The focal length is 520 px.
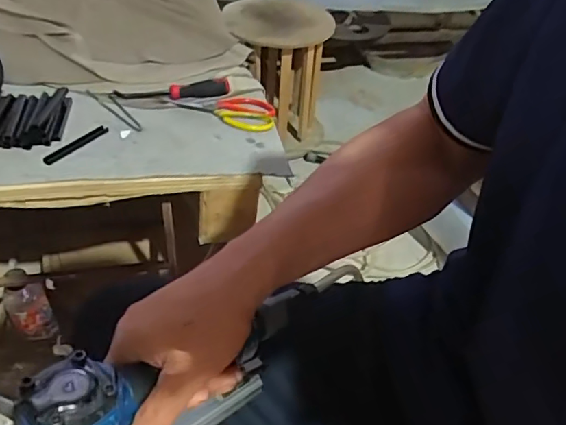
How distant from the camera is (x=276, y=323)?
16.81 inches

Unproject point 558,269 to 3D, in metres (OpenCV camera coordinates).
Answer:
(0.145, 0.030, 0.273)

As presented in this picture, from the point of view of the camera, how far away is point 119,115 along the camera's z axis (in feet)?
2.771

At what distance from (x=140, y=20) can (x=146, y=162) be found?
44.5 centimetres

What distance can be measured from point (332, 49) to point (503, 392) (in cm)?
174.5

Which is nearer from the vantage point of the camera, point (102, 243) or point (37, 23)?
point (37, 23)

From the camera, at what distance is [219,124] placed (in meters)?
0.854

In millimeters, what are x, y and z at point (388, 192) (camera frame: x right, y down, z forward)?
(84, -16, 416)

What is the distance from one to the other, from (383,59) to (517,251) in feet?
5.902

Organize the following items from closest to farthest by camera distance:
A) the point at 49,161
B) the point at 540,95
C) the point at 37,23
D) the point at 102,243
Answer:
the point at 540,95 → the point at 49,161 → the point at 37,23 → the point at 102,243

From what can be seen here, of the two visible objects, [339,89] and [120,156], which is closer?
[120,156]

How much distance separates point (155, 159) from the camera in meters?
0.766

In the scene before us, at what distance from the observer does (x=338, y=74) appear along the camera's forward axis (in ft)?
6.335

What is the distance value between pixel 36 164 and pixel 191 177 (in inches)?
8.42

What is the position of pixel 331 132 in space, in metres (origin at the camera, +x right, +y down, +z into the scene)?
(0.156, -0.255, 1.662)

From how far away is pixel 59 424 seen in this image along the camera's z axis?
27.7cm

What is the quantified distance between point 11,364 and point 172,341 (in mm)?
879

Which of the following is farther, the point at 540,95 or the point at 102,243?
the point at 102,243

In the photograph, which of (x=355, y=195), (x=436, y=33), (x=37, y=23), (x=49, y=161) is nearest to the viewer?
(x=355, y=195)

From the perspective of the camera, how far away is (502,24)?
335mm

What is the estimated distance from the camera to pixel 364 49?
1.940 metres

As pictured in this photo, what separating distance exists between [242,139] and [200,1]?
58.2 centimetres

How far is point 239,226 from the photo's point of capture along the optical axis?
83.2 centimetres
